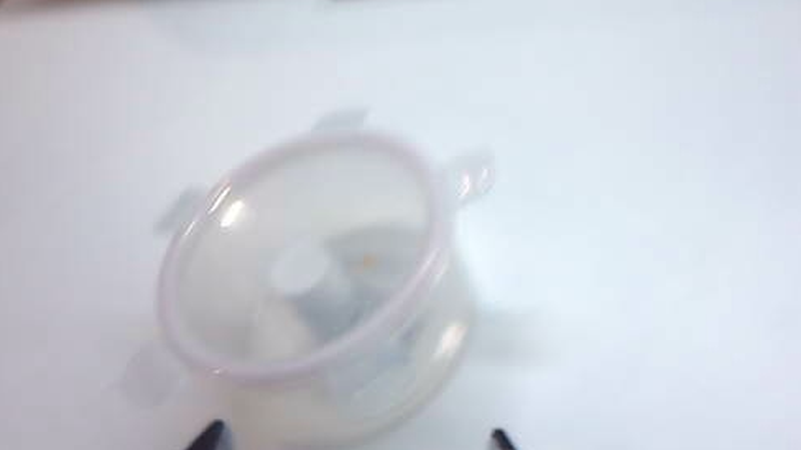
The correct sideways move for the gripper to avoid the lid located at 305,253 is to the right.
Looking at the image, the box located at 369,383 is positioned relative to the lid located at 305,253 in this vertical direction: down.
